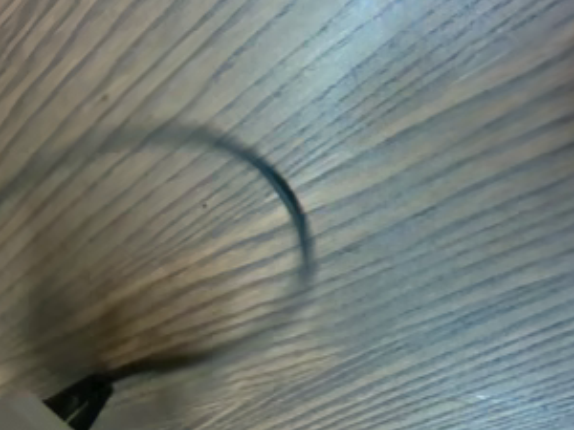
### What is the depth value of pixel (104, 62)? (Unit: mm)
approximately 241 mm

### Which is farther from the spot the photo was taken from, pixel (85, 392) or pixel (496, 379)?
pixel (85, 392)

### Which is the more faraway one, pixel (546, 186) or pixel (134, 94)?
pixel (134, 94)

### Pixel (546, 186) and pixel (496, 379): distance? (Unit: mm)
approximately 75 mm

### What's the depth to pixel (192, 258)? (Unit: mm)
approximately 259 mm

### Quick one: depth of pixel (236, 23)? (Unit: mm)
approximately 221 mm

